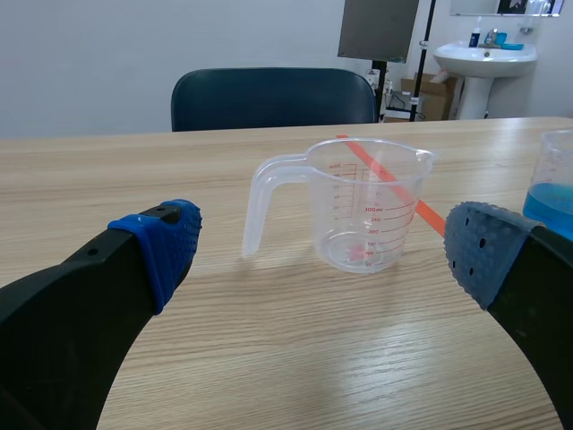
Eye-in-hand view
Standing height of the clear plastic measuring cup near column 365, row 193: 8.7 centimeters
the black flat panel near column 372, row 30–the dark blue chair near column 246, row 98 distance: 115.3 centimeters
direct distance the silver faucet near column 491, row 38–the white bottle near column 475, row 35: 10.1 centimeters
